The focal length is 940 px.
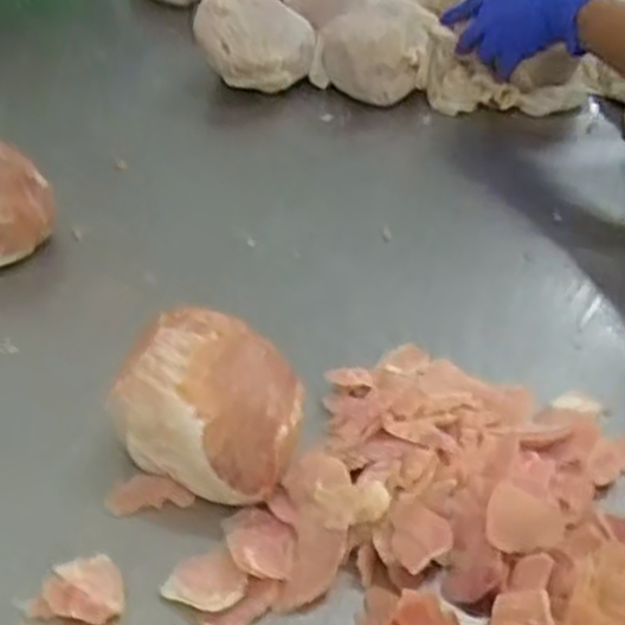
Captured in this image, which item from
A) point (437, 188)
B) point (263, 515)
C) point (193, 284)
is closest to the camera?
point (263, 515)

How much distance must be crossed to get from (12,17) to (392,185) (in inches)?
28.34

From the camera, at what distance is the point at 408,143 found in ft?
3.424

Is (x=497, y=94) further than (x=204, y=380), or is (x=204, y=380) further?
(x=497, y=94)

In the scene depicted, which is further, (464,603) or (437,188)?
(437,188)

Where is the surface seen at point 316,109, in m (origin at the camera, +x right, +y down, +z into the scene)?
(0.005, -0.243, 1.126)

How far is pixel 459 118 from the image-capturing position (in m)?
1.085

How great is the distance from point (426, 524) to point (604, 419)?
0.615 feet

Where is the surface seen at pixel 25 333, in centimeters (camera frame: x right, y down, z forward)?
(-25.3, 1.8, 81.6)

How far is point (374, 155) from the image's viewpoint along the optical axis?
1.030 metres

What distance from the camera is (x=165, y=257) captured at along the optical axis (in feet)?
2.937

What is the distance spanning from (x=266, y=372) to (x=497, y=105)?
576 millimetres

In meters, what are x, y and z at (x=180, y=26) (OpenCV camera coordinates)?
(-0.189, -0.409, 1.339)

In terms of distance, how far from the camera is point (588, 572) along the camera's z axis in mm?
549

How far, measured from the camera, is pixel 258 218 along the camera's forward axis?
0.928m

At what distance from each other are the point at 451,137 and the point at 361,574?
1.927ft

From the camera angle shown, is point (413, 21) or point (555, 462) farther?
point (413, 21)

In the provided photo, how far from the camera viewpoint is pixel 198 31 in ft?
3.794

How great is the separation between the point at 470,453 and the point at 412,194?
0.388 m

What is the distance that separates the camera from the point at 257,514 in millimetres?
654

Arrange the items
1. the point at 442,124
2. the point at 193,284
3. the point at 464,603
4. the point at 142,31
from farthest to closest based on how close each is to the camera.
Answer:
the point at 142,31 > the point at 442,124 > the point at 193,284 > the point at 464,603

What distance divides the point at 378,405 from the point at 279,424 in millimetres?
88

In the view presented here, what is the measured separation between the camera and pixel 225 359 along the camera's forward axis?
0.648m
